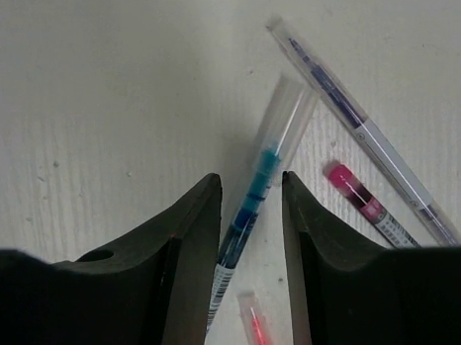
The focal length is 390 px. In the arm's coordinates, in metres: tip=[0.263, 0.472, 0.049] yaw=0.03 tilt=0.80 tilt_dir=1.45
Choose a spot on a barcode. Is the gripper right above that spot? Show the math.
Barcode: pixel (222, 276)
Going straight down, the gripper lands at: (246, 172)
Offset right in the image ≈ -0.011 m
Offset up in the image ≈ -0.046 m
Image right, in the arm's axes = (cos(yaw), sin(yaw)) = (cos(0.03), sin(0.03)) = (1.000, 0.030)
Image up, in the arm's axes = (-sin(yaw), cos(yaw)) = (-0.030, 1.000)
Move = offset right × image right + offset up × image up = -0.011 × (1.000, 0.030) + (-0.046) × (-0.030, 1.000) = (-0.010, -0.046) m
Goal = tip + move = (0.263, 0.472) + (-0.010, -0.046) = (0.253, 0.426) m
Length of the move = √((-0.010)² + (-0.046)²) = 0.047 m
Lined up (within 0.02 m)? 0.047 ≥ 0.02, so no
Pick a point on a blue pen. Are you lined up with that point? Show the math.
Blue pen: pixel (290, 108)
Going straight down, the gripper lands at: (246, 172)
Offset right in the image ≈ 0.019 m
Offset up in the image ≈ 0.026 m
Image right, in the arm's axes = (cos(yaw), sin(yaw)) = (cos(0.03), sin(0.03)) = (1.000, 0.030)
Image up, in the arm's axes = (-sin(yaw), cos(yaw)) = (-0.030, 1.000)
Move = offset right × image right + offset up × image up = 0.019 × (1.000, 0.030) + 0.026 × (-0.030, 1.000) = (0.018, 0.027) m
Goal = tip + move = (0.263, 0.472) + (0.018, 0.027) = (0.281, 0.499) m
Length of the move = √(0.018² + 0.027²) = 0.032 m
Lined up (within 0.02 m)? 0.032 ≥ 0.02, so no
